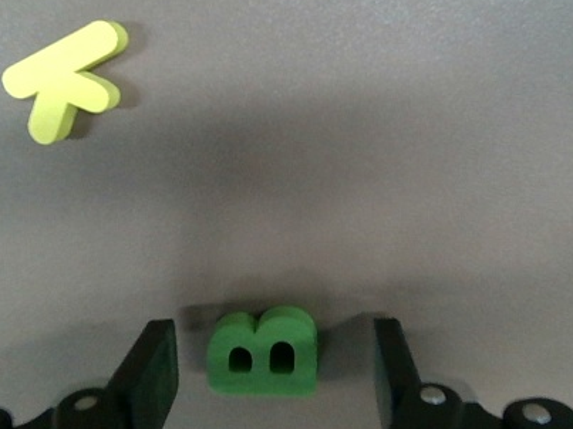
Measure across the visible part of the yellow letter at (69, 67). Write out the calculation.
True size ≈ 2.0 cm
Edge pixels: (55, 42), (94, 113)
Size in pixels = √((94 − 55)² + (113 − 42)²) = 81 px
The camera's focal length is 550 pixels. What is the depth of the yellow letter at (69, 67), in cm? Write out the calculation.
Depth = focal length × true size ÷ size in pixels = 550 × 2.0 ÷ 81 = 13.6 cm
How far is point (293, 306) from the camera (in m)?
0.157
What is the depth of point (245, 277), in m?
0.156
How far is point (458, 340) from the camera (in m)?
0.157
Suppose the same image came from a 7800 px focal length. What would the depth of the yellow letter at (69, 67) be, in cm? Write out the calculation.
Depth = focal length × true size ÷ size in pixels = 7800 × 2.0 ÷ 81 = 192.6 cm
